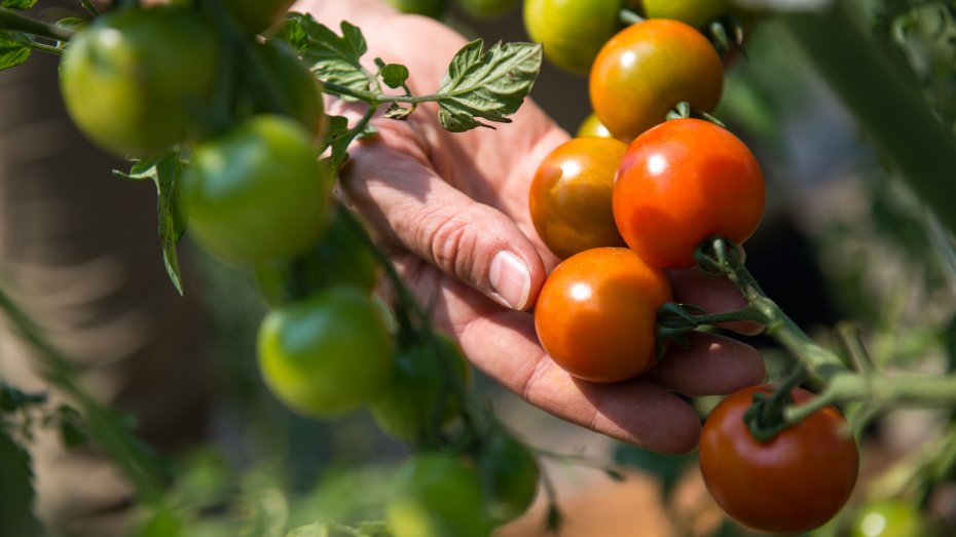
1. How far away does the red tomato at pixel (686, 191) sit from the point where this was shot? Answer in a sentence.
The red tomato at pixel (686, 191) sits about 40.8 cm away.
2. Tell me the distance between the camera and the serrated leaf at pixel (486, 83). Tell me briefly.
Approximately 38.9 cm.
3. For this image, is the camera closer to the yellow-orange tomato at pixel (601, 314) or not, when compared with the spot at pixel (374, 201)? (Y/N)
Y
4. distance from camera to the spot at pixel (686, 59)? Answer in a sentence.
It's roughly 44.2 cm from the lens.
5. Which lies at the greater depth: the green leaf at pixel (166, 204) or the spot at pixel (646, 103)? Answer in a sentence.
It's the spot at pixel (646, 103).
6. Along the viewing direction, how far away is the spot at pixel (687, 371)? Tell me briefly.
Around 45.6 cm.
7. Give an estimate of the distance between the yellow-orange tomato at pixel (601, 314) and the serrated leaf at pixel (486, 83). Tell me briefly.
Approximately 7.8 cm.
